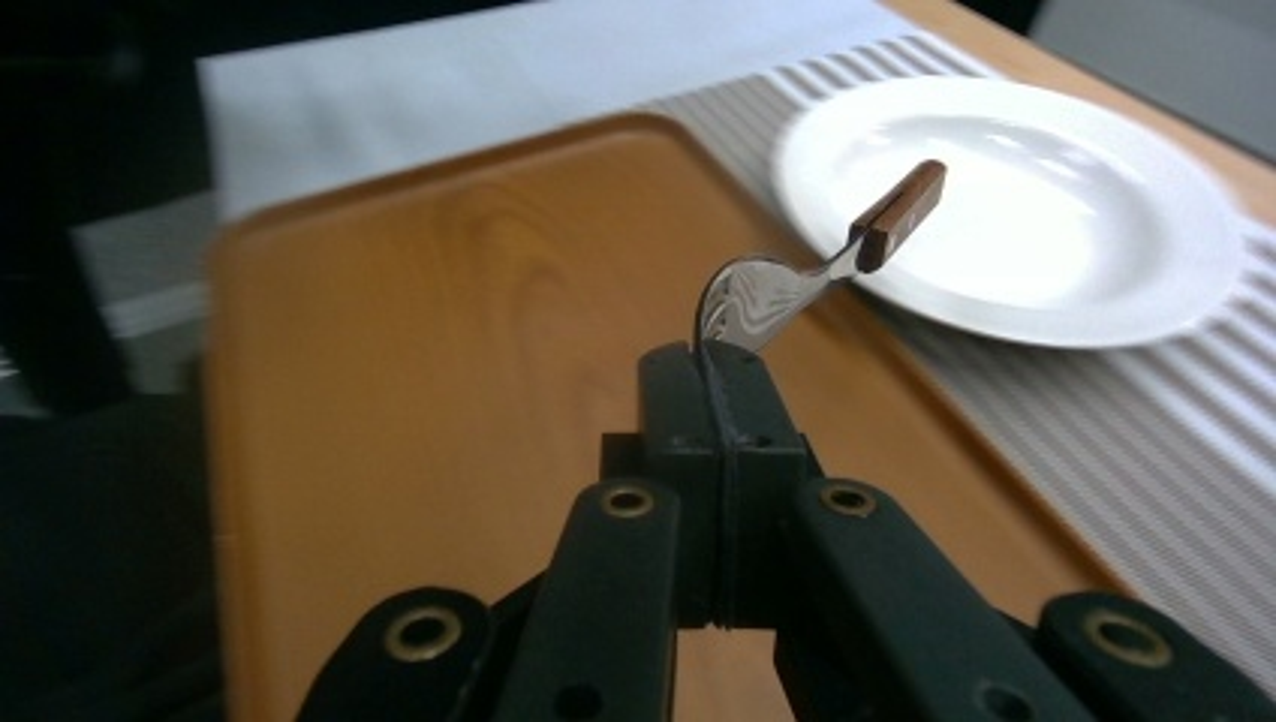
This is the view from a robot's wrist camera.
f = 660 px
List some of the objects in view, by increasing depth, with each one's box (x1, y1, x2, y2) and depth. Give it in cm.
1. striped placemat: [644, 33, 1276, 695], 25.2 cm
2. brown wooden tray: [208, 114, 1120, 719], 28.0 cm
3. white plate: [773, 78, 1243, 349], 33.0 cm
4. white paper sheet: [199, 0, 912, 220], 41.8 cm

